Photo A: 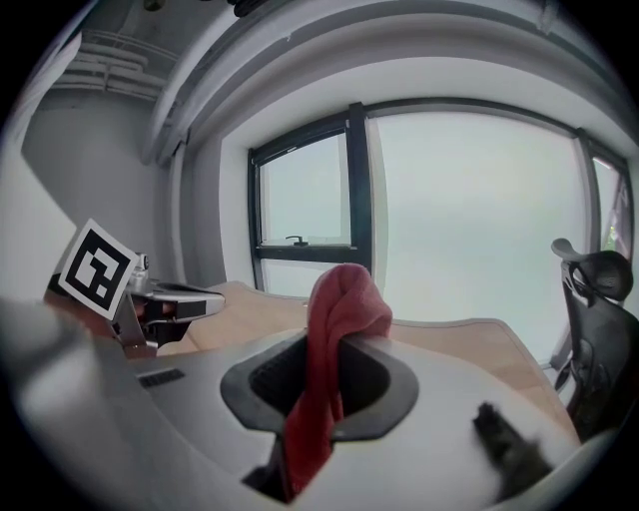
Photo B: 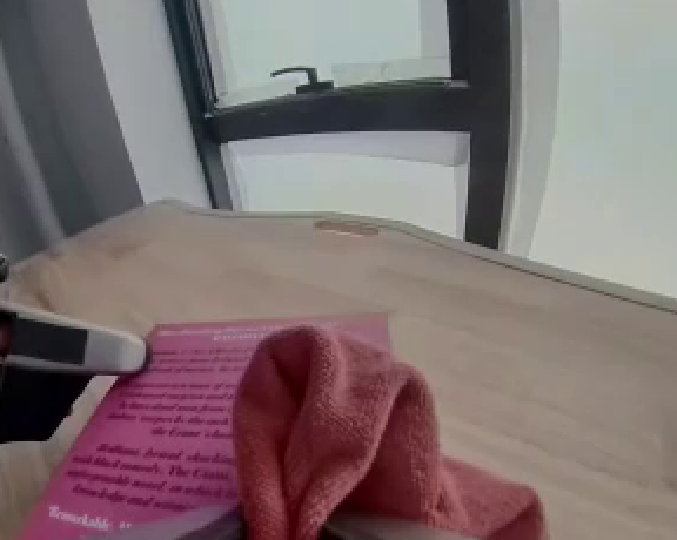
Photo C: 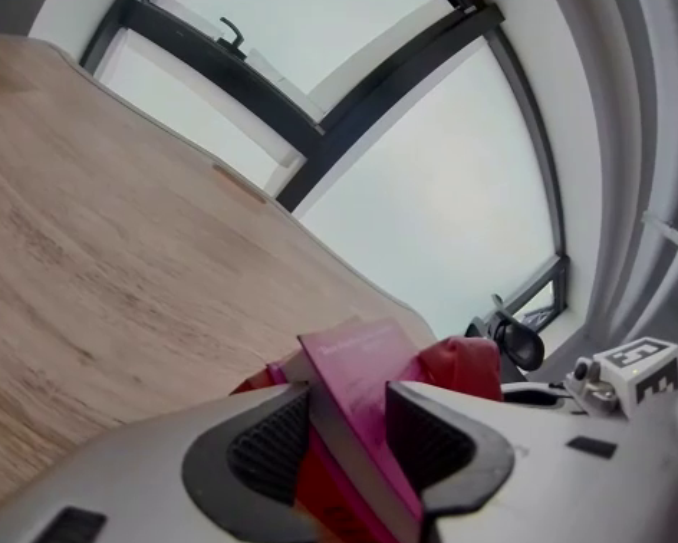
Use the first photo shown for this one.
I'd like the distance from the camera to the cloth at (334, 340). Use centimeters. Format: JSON {"answer_cm": 8}
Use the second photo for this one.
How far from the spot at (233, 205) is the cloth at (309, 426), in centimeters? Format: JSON {"answer_cm": 129}
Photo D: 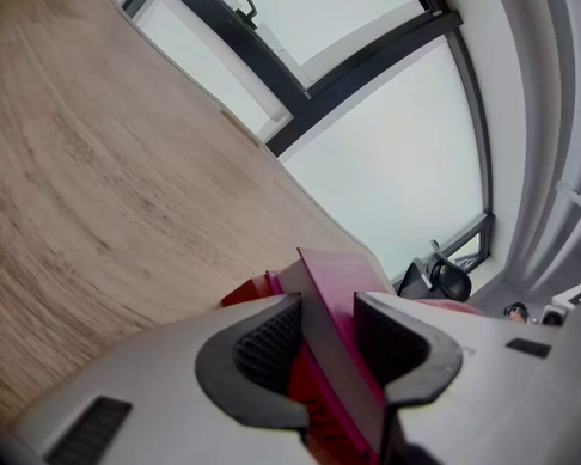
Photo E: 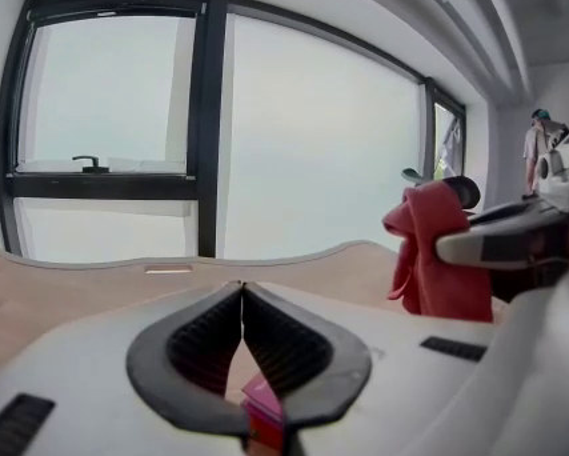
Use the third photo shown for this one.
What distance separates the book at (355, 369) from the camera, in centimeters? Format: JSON {"answer_cm": 12}
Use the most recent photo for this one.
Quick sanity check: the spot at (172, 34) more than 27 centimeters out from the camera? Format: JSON {"answer": true}
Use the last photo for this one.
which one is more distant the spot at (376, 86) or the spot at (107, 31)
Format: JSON {"answer": "spot at (376, 86)"}
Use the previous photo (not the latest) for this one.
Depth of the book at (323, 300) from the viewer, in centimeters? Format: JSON {"answer_cm": 11}
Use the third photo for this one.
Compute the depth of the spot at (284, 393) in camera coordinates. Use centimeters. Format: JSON {"answer_cm": 10}
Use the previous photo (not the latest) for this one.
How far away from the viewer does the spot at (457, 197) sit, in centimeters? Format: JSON {"answer_cm": 95}
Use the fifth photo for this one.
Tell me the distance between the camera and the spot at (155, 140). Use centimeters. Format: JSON {"answer_cm": 64}
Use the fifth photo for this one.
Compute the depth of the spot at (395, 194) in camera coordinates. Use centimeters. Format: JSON {"answer_cm": 132}
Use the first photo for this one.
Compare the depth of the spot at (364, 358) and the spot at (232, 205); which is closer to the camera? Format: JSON {"answer": "spot at (364, 358)"}
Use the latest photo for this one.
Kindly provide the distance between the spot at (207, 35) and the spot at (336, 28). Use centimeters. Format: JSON {"answer_cm": 73}
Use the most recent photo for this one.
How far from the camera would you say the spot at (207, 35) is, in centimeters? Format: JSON {"answer_cm": 51}
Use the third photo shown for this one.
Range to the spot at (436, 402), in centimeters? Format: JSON {"answer_cm": 8}
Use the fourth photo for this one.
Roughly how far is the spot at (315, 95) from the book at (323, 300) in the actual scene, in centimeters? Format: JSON {"answer_cm": 72}
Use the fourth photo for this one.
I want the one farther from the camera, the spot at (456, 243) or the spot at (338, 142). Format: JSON {"answer": "spot at (456, 243)"}
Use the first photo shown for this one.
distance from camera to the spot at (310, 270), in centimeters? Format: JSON {"answer_cm": 105}
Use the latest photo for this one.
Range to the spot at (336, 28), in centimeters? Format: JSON {"answer_cm": 77}
